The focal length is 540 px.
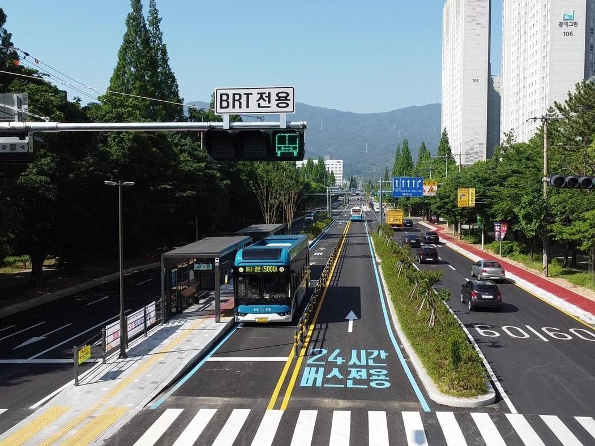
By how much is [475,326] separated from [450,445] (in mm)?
13672

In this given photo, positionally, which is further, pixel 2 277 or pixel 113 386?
pixel 2 277

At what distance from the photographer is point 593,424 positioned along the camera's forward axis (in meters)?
13.3

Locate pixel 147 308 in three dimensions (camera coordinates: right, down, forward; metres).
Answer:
(-6.85, 3.93, 25.15)

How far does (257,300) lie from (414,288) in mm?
9351

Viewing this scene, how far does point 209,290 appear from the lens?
116 ft

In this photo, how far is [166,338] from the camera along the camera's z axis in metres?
23.5

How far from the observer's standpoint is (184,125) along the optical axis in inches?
399

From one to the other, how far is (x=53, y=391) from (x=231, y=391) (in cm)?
557

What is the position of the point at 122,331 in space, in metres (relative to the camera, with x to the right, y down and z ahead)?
(-6.44, 3.99, 20.27)

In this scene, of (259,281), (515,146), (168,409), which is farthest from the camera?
(515,146)

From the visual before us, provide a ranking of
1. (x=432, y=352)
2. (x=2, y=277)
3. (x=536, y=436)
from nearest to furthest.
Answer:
(x=536, y=436), (x=432, y=352), (x=2, y=277)

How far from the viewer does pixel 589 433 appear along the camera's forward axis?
1279 cm

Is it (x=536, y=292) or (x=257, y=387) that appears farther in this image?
(x=536, y=292)

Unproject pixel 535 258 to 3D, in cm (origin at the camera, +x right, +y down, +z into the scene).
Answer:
(2257, 335, 4948)

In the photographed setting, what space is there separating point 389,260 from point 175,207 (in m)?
22.2

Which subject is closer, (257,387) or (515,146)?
(257,387)

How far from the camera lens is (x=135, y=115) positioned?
47.2 metres

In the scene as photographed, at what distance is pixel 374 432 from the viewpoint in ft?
43.3

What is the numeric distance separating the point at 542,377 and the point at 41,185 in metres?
29.5

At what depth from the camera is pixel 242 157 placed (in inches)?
424

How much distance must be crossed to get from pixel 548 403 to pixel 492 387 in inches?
64.8

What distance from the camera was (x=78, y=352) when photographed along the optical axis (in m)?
17.7
